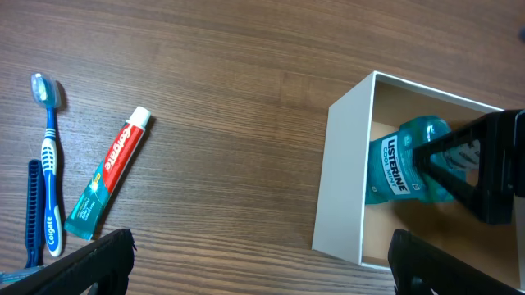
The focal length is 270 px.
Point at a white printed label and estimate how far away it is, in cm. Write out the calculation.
Pixel: (389, 144)
Edges: (386, 139), (400, 194)
Apparent size = √((400 − 386)² + (194 − 139)²) = 57 px
True size ≈ 5.6 cm
Depth = focal length × true size ÷ apparent size = 270 × 5.6 ÷ 57 = 26.5 cm
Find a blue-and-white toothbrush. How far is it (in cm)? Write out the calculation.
Pixel: (46, 94)
Edges: (44, 75), (60, 253)
Apparent size = √((60 − 44)² + (253 − 75)²) = 179 px
True size ≈ 18.4 cm
Depth = focal length × true size ÷ apparent size = 270 × 18.4 ÷ 179 = 27.8 cm
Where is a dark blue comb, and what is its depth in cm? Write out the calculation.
Pixel: (35, 173)
Edges: (33, 267), (37, 160)
Apparent size = √((37 − 33)² + (267 − 160)²) = 107 px
True size ≈ 10.3 cm
Depth = focal length × true size ÷ apparent size = 270 × 10.3 ÷ 107 = 26.0 cm
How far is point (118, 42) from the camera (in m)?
0.324
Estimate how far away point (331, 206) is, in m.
0.286
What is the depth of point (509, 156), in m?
0.147
